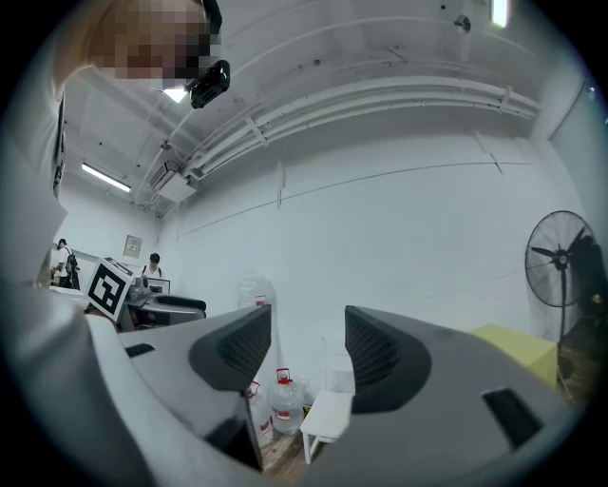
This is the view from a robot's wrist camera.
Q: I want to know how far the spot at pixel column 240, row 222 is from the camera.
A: About 5.8ft
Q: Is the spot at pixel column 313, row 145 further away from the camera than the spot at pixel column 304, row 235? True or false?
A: True
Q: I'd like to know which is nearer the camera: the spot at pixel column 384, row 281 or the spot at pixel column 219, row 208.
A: The spot at pixel column 384, row 281
